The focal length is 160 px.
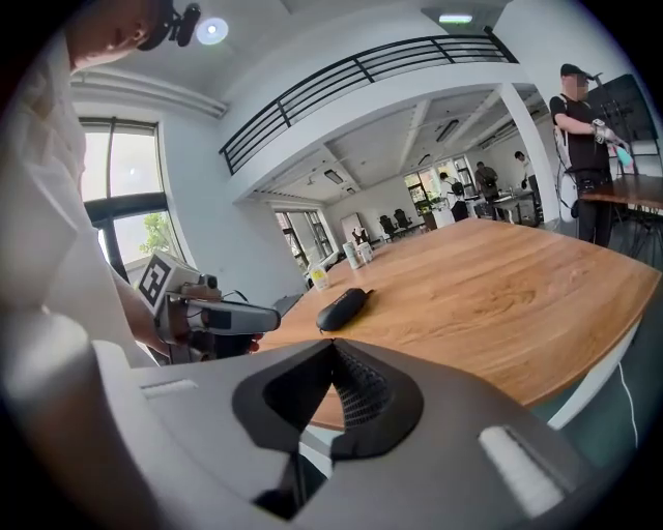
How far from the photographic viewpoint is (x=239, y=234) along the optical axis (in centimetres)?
259.2

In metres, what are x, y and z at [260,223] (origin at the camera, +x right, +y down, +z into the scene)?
(-1.547, -0.827, 3.102)

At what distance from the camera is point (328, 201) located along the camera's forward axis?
17.534 ft

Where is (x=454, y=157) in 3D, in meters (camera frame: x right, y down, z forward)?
(3.944, -3.411, 3.806)

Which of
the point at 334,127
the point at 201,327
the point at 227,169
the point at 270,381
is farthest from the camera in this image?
the point at 227,169

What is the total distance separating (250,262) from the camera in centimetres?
264.9

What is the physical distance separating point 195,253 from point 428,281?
2.660 metres

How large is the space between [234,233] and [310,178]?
7.336ft

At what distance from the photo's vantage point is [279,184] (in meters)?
3.322

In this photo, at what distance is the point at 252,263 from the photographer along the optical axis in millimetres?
2674

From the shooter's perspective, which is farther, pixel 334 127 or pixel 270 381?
pixel 334 127

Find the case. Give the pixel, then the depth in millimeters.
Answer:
(342,307), 378 millimeters

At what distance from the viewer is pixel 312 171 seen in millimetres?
3296

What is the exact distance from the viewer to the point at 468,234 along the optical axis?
1.819ft

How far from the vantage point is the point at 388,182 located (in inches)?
184.09

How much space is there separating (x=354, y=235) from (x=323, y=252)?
1209mm

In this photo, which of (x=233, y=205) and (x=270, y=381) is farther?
(x=233, y=205)

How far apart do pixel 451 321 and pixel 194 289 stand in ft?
1.329
